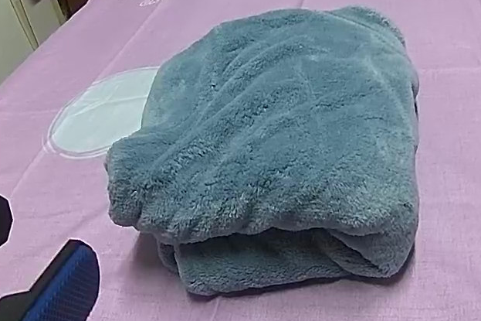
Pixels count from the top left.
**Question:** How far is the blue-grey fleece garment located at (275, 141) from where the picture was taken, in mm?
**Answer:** 267 mm or so.

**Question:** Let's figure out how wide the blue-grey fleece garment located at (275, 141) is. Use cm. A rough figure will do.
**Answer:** I'd say 19 cm.

